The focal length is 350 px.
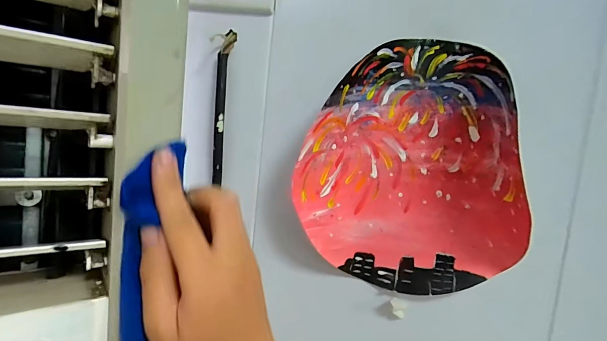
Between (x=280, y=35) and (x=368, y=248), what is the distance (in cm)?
31.0

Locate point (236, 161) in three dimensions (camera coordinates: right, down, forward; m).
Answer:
(-0.095, -0.013, 0.502)

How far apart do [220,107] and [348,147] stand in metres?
0.182

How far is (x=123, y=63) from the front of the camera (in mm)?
198

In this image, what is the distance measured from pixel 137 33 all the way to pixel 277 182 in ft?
1.050

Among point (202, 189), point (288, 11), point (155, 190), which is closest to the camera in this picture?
point (155, 190)

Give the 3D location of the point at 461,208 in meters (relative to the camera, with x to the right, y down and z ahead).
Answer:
(0.199, 0.048, 0.444)

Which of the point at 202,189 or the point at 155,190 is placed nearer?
the point at 155,190

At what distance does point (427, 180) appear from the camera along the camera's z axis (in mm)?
458

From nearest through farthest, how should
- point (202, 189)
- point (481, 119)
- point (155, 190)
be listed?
point (155, 190) < point (202, 189) < point (481, 119)

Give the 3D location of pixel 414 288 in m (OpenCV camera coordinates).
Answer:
(0.146, 0.155, 0.462)

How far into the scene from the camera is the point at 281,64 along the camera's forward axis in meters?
0.476

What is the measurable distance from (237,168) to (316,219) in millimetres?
140

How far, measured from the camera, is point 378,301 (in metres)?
0.484

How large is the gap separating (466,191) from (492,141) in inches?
2.68

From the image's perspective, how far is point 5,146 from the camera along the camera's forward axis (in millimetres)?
318

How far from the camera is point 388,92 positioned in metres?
0.444

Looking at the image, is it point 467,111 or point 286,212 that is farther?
point 286,212

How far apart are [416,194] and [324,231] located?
0.429 feet

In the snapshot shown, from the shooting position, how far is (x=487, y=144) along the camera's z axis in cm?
41.7

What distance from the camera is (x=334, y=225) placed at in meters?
0.459

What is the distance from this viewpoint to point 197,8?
0.472m

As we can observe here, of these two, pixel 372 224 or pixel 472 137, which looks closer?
pixel 472 137
